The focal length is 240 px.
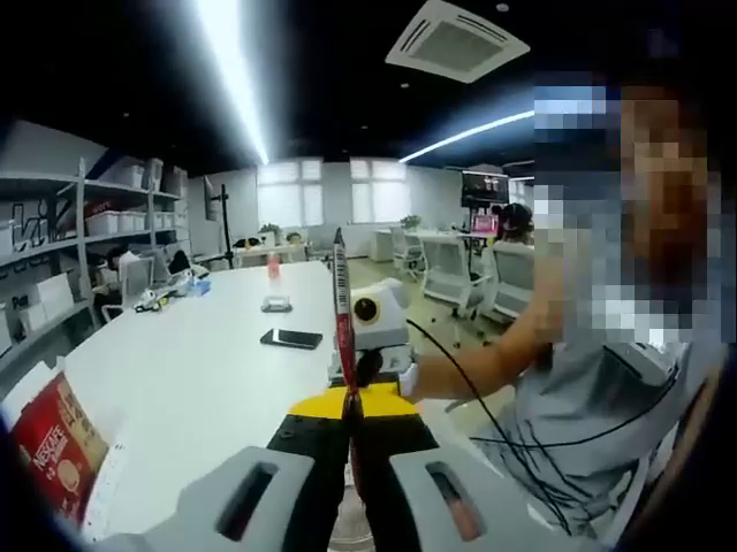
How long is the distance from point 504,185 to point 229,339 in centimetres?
300.8

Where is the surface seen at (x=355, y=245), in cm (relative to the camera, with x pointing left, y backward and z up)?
(14.2, -510.9, 68.7)

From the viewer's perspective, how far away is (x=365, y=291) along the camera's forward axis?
23.6 centimetres

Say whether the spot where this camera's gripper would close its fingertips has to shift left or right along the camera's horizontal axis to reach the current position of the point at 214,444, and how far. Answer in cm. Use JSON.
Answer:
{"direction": "left", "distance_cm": 23.3}

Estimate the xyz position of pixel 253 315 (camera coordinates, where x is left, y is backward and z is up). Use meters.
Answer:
(0.382, -0.794, -0.133)

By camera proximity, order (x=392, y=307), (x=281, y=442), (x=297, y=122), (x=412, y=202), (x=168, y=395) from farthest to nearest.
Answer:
(x=412, y=202)
(x=297, y=122)
(x=168, y=395)
(x=392, y=307)
(x=281, y=442)

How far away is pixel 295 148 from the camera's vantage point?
412.9 centimetres

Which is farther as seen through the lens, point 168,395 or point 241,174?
point 241,174

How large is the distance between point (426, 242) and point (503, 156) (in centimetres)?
386.6

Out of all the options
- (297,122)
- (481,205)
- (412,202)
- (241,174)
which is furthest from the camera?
(412,202)

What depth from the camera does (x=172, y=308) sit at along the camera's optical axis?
841 mm

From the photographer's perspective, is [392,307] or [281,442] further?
[392,307]

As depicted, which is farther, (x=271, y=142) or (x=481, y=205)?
(x=271, y=142)

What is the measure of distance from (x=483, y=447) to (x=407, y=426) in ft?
1.312

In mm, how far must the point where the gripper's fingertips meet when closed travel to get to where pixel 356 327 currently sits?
108

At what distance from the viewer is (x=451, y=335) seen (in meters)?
2.017

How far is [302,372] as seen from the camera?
19.21 inches

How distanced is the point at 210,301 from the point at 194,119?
2823 millimetres

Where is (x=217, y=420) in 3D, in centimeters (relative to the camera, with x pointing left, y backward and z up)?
(25.8, -32.0, -25.4)

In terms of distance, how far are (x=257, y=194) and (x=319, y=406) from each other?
516.2 centimetres

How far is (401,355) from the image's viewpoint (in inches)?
8.55

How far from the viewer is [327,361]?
0.528m

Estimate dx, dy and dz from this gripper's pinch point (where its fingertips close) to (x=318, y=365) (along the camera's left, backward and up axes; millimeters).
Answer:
(95, -391, -145)

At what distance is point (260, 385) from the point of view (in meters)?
0.433

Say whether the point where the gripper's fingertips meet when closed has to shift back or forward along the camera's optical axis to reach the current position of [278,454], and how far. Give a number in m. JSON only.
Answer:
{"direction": "back", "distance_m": 0.070}

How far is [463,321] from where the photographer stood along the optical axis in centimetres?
221.7

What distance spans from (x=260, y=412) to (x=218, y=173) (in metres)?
5.337
